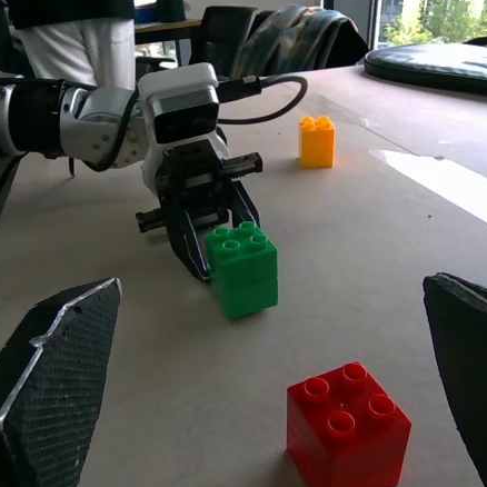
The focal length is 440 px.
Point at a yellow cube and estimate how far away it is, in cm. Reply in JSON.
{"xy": [317, 135], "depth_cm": 40.2}
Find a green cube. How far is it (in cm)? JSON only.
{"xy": [240, 252], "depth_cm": 22.6}
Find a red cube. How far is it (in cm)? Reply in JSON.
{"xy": [347, 430], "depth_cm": 13.7}
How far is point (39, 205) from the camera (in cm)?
38.5
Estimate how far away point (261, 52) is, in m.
1.178
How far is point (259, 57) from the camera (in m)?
1.185
